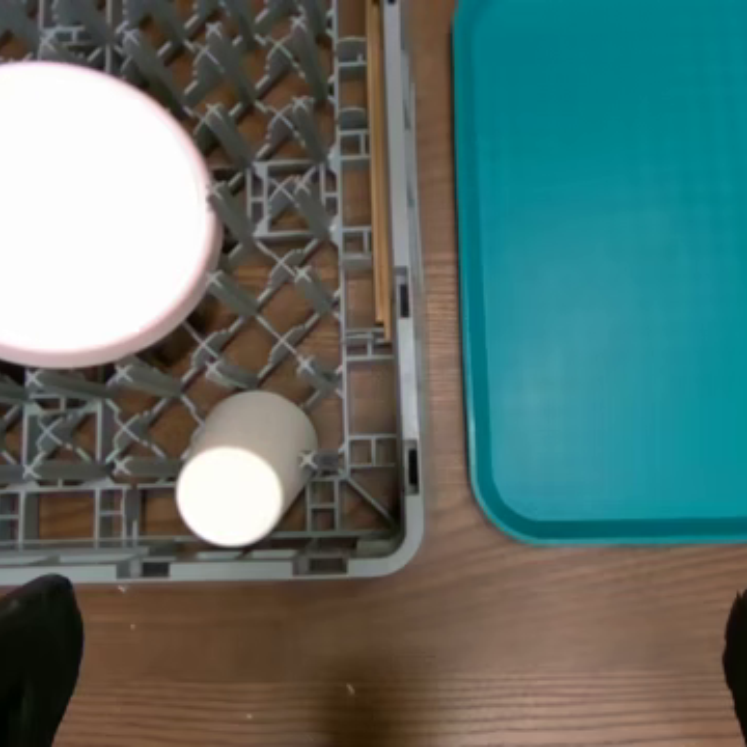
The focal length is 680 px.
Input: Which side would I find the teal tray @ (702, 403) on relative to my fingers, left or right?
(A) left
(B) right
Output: (B)
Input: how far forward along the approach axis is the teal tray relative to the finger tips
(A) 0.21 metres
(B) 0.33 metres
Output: (B)
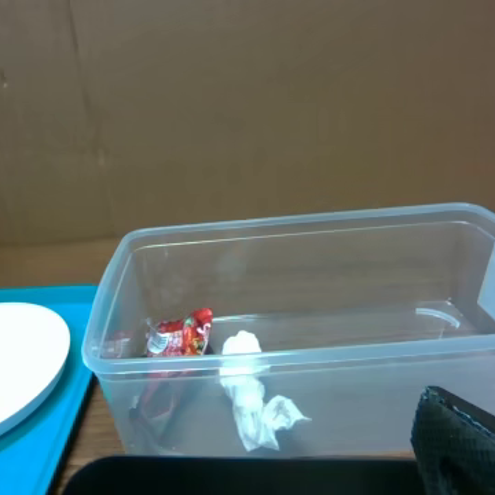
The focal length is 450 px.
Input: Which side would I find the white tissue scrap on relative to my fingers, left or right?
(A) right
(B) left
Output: (A)
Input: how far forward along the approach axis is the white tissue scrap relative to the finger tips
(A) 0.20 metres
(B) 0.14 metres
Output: (B)
